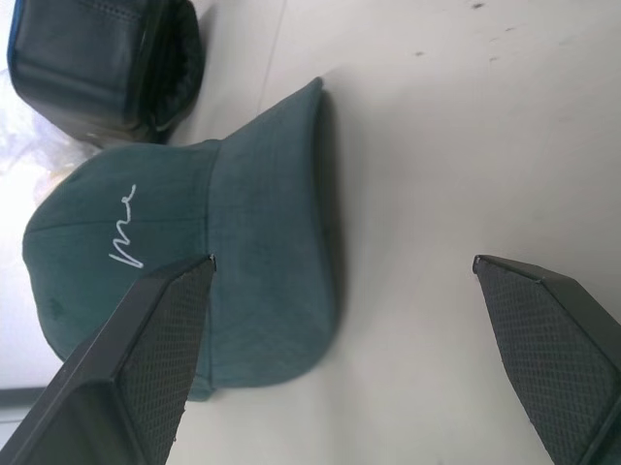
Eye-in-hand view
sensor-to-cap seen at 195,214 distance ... 20.4 centimetres
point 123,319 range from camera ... 6.4 centimetres
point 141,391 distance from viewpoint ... 6.0 centimetres
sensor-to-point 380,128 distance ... 15.4 centimetres
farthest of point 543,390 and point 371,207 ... Point 371,207
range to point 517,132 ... 10.4 centimetres
